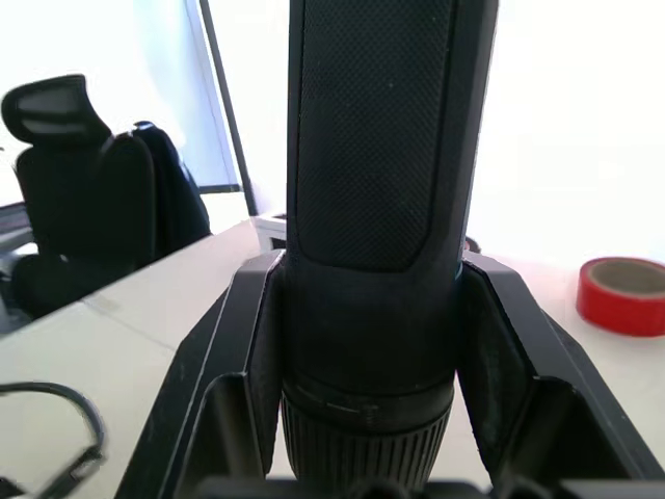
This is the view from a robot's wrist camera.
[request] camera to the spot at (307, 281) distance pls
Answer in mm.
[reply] 75mm
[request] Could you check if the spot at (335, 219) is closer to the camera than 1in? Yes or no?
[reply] No
